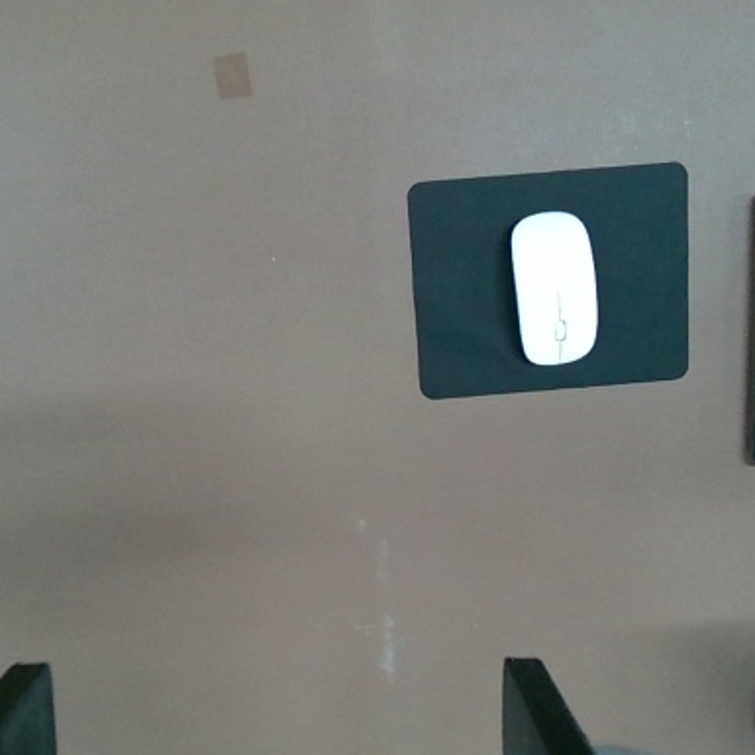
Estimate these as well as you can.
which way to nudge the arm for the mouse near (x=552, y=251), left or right right
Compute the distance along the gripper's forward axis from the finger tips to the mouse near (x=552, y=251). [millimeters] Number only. 396
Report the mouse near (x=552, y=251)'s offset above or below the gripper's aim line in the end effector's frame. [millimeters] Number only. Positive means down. -125
